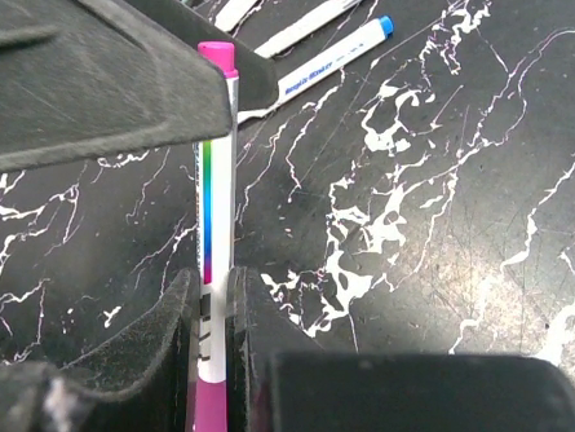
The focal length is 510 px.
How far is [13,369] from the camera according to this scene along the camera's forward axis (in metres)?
0.032

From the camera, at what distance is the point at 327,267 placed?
28.5cm

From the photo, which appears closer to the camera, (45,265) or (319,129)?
(319,129)

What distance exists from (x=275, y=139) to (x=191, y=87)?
8.55 inches

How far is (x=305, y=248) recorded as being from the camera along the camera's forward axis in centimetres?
29.0

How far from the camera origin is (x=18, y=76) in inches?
3.59

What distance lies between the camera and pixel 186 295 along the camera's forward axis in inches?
4.50

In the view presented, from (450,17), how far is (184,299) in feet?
0.836

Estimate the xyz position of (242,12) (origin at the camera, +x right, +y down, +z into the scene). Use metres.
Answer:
(-0.029, -0.131, 0.326)

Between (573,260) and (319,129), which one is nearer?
(573,260)

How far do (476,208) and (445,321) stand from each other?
0.060 m

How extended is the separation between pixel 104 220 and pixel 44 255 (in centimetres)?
5.1

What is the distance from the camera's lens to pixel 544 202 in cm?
26.6

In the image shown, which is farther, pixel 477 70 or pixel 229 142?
pixel 477 70

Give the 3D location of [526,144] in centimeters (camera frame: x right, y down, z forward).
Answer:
(12.3, -3.7, 27.3)

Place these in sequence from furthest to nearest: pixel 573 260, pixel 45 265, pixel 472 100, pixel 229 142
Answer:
pixel 45 265 → pixel 472 100 → pixel 573 260 → pixel 229 142

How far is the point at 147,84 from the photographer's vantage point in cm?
9.2

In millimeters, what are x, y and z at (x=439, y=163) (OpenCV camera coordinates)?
(82, -28, 282)

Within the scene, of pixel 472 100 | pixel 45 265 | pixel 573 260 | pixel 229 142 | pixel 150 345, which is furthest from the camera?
pixel 45 265

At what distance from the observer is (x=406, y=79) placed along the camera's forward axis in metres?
0.296

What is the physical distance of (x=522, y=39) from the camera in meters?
0.284

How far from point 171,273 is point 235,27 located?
164mm

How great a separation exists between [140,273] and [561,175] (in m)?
0.241
